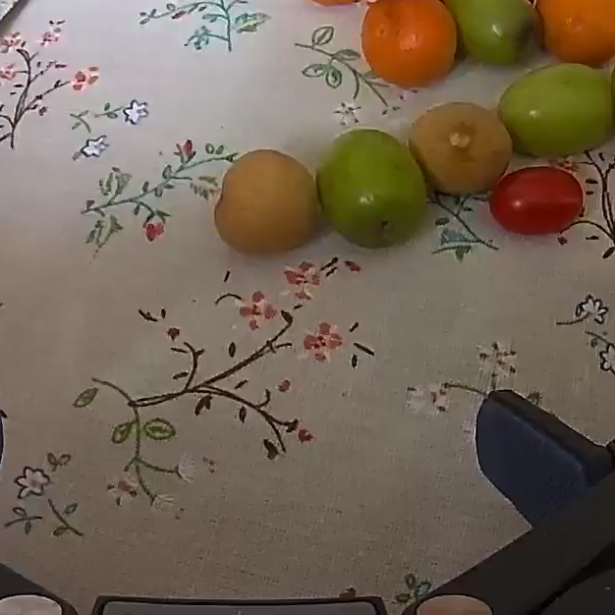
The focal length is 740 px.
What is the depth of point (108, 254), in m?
0.217
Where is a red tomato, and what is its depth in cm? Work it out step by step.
Location: (543, 197)
Endpoints: (536, 166), (536, 234)
Span in pixels = 234 - 166 = 68 px
Real span: about 1.9 cm
Distance from the camera = focal length * real span / span in pixels = 740 * 1.9 / 68 = 20.7 cm
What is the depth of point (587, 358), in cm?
17.9
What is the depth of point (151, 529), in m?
0.170
